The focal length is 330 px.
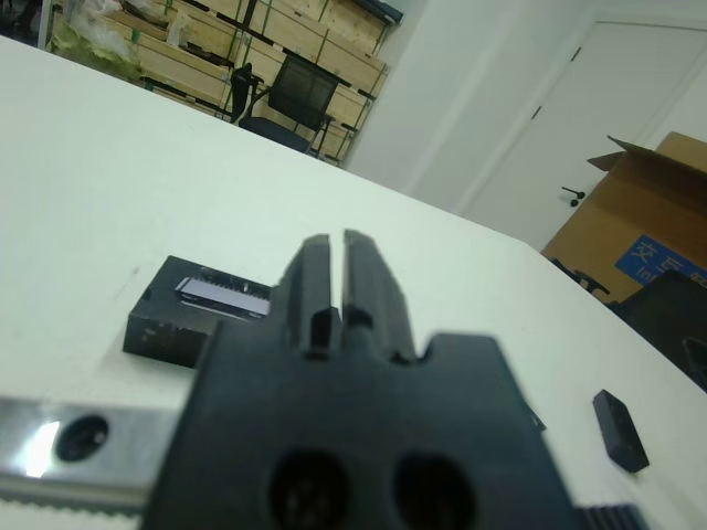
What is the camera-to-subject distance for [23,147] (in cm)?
25.9

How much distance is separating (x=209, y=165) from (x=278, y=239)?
0.157 m

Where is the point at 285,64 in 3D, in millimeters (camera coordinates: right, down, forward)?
(-331, -1379, 2221)

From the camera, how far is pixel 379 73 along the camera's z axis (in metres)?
2.534

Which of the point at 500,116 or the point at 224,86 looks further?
the point at 500,116

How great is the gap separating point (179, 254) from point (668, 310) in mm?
1708

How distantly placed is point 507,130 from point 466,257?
9.165 ft

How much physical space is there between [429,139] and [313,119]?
101.9cm

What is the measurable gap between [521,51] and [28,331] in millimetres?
3265

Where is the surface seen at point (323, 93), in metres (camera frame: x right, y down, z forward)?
(-0.078, -1.232, 2.315)

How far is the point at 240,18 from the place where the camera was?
7.465 feet

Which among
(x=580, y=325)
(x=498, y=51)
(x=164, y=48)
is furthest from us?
(x=498, y=51)

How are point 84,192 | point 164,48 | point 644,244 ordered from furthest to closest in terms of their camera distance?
point 164,48, point 644,244, point 84,192

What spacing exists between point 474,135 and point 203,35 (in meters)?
2.231

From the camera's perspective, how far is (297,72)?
224.4 cm

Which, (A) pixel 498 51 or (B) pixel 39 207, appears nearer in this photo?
(B) pixel 39 207

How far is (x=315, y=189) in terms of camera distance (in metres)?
0.493

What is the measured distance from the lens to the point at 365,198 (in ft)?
1.898

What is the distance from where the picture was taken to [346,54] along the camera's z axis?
2397 mm

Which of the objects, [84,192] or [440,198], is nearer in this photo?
[84,192]

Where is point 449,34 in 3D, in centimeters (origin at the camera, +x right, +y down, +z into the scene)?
(83.8, -169.3, 236.6)

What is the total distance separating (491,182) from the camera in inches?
111.58

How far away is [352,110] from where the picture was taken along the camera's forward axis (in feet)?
8.665
